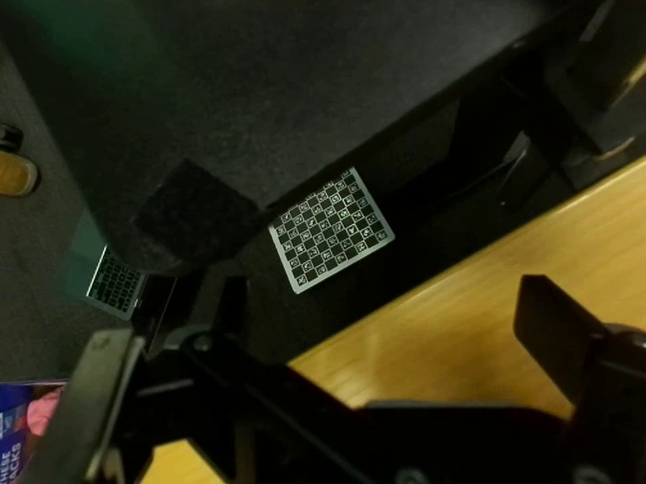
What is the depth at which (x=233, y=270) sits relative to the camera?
1.02 meters

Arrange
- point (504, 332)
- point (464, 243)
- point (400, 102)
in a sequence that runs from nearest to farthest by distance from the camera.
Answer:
1. point (400, 102)
2. point (504, 332)
3. point (464, 243)

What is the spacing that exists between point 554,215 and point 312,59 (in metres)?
0.12

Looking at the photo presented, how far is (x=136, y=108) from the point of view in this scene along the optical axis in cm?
14.9

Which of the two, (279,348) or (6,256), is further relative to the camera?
(6,256)

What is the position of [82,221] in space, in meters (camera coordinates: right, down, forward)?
(-0.551, -0.047, 1.105)

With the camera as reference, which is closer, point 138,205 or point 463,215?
point 138,205

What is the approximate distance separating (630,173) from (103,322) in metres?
1.08

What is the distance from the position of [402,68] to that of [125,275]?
103.5 cm

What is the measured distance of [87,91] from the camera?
0.504ft

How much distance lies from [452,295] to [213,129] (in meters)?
0.12

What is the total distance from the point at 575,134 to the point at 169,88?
0.439ft

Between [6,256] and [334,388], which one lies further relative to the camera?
[6,256]

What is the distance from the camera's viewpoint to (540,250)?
0.20 m

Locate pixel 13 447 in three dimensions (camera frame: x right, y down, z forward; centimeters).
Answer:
(-56.0, 37.3, 86.8)

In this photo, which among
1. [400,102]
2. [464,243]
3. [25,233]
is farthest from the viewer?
[25,233]

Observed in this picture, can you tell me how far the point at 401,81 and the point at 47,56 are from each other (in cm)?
11.5

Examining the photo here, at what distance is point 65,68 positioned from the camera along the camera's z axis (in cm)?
15.6

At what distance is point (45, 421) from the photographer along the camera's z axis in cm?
90.7

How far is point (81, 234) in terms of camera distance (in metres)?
1.10

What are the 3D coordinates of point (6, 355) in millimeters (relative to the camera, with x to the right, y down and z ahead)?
(-733, 263, 1109)

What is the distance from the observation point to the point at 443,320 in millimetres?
204

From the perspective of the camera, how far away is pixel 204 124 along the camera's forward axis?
0.14 metres
